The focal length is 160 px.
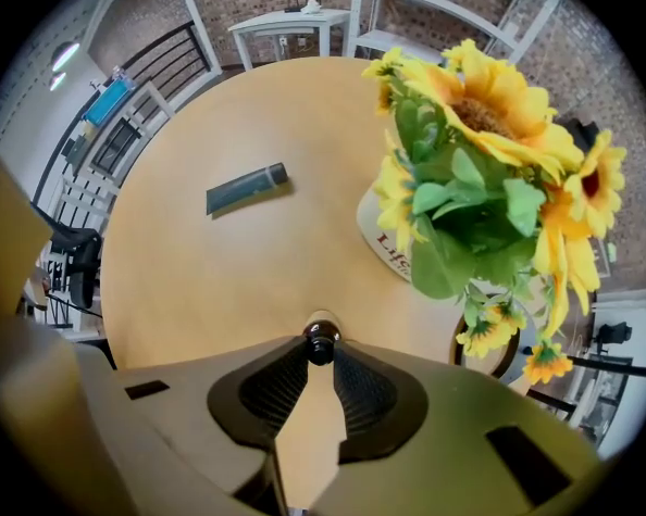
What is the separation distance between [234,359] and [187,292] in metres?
0.178

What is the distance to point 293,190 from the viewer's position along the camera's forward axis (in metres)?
0.196

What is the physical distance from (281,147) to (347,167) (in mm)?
102

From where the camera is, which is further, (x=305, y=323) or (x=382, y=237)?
(x=305, y=323)

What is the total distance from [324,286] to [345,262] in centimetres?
3.5

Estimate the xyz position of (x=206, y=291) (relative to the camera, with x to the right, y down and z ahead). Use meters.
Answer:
(-0.146, 0.043, 0.179)

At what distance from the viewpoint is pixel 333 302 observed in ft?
0.580

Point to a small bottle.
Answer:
(320, 337)

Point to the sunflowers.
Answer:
[489, 124]

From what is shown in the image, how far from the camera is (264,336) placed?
0.562ft

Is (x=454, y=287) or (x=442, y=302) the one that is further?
(x=442, y=302)

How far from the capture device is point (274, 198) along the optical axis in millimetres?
195

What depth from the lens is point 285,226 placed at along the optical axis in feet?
0.622

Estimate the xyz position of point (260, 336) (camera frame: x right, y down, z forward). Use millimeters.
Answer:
(-71, 90, 171)

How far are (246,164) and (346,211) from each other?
6.28 inches

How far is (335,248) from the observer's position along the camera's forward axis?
0.608 feet

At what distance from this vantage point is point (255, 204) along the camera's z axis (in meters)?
0.194

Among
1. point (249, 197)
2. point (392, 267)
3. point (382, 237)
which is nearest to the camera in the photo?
point (382, 237)

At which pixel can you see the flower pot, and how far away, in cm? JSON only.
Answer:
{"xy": [389, 244], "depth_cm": 14.7}

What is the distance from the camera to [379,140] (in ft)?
0.685
